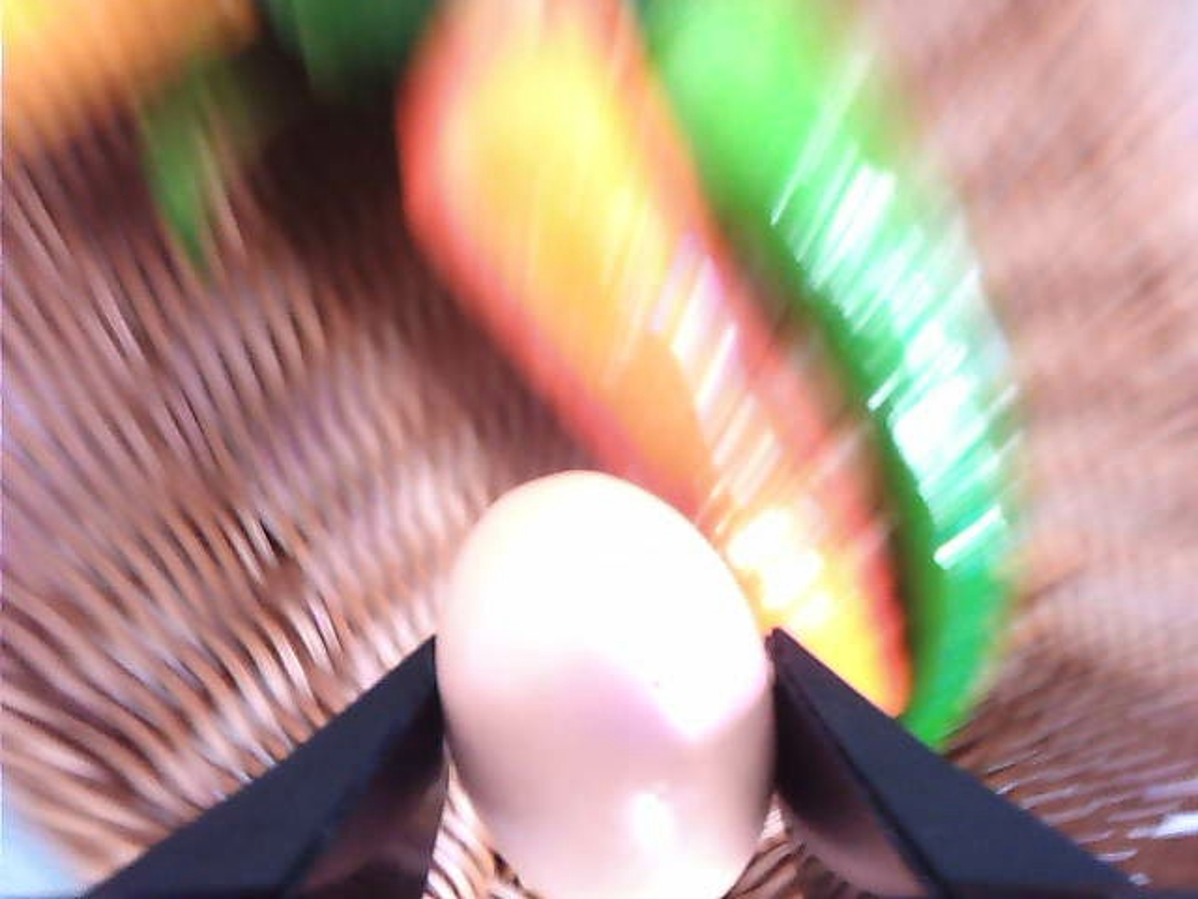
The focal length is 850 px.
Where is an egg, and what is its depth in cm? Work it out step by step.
Pixel: (605, 678)
Endpoints: (440, 685), (770, 685)
Apparent size = 770 - 440 = 330 px
True size ~ 3.6 cm
Depth = focal length * true size / apparent size = 850 * 3.6 / 330 = 9.3 cm
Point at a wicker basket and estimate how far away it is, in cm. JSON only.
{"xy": [255, 454], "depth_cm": 17.1}
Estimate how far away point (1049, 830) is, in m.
0.065
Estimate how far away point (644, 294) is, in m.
0.144
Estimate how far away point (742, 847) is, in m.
0.091
